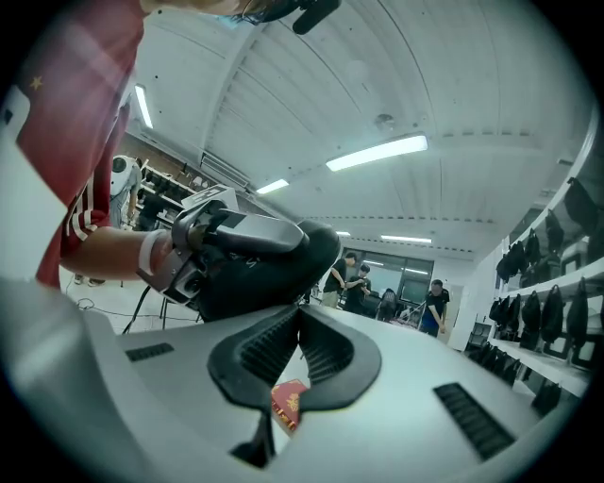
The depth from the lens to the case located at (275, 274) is 4.1 inches.
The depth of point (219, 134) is 86.2 inches.
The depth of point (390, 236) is 124.0 inches.
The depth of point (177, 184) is 100.2 inches.
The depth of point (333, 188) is 110.7 inches.
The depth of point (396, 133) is 48.8 inches.
